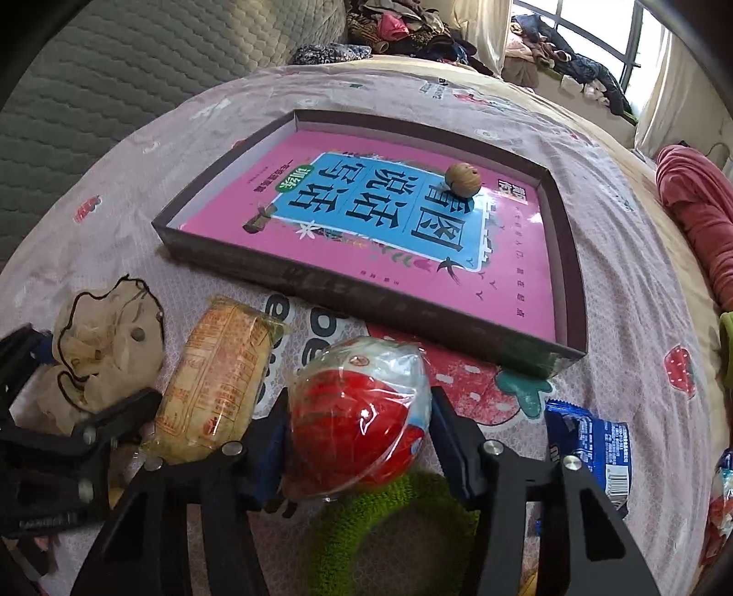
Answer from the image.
> What's the range from the camera to the walnut located at column 464, row 180?
(A) 4.2 inches
(B) 8.0 inches
B
> Say how much deeper the surface at column 579, row 195 sits than the shallow dark box located at column 367, row 294.
(A) 4.2 inches
(B) 2.1 inches
A
> Which sits closer to the camera, the surface at column 440, row 336 or the surface at column 553, row 262, in this frame?
(A) the surface at column 440, row 336
(B) the surface at column 553, row 262
A
> Next: the surface at column 538, row 216 or the surface at column 284, row 353, which is closer to the camera?
(A) the surface at column 284, row 353
(B) the surface at column 538, row 216
A
> depth of the blue wrapper located at column 591, row 440
(A) 1.6 inches
(B) 1.0 inches
(C) 4.0 inches
(D) 2.5 inches
C
> Report the depth value at the surface at column 374, row 471.
(A) 3.2 inches
(B) 6.7 inches
A
